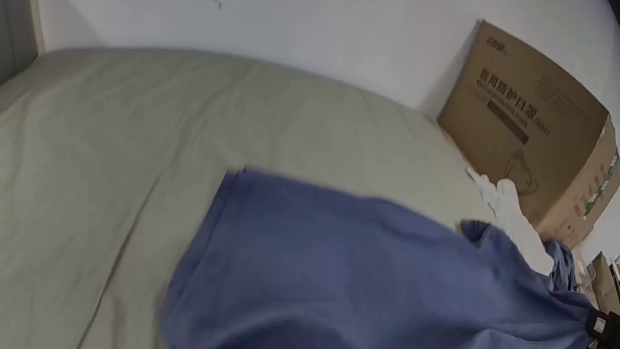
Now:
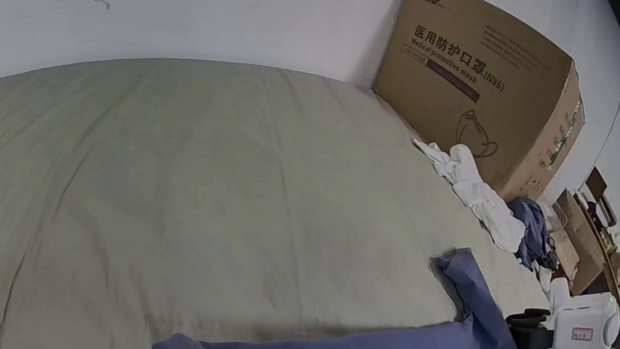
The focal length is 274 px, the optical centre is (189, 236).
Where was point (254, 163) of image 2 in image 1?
[339, 152]
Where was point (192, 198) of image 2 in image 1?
[295, 163]
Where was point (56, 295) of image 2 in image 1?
[191, 201]
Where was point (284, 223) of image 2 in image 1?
[361, 196]
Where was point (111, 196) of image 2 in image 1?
[233, 148]
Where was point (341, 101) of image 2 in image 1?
[409, 125]
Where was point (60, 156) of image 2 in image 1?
[186, 113]
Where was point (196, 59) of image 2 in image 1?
[289, 67]
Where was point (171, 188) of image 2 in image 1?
[279, 153]
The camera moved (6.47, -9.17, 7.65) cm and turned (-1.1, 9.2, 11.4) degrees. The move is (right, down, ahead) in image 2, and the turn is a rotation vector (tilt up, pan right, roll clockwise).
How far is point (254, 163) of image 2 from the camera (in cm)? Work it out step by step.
Same point in image 1: (339, 152)
Lens distortion: too large to triangulate
Depth by eye ~ 36.6 cm
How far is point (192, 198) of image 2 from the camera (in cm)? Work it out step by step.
Same point in image 1: (295, 163)
Lens distortion: too large to triangulate
Depth by eye ~ 31.1 cm
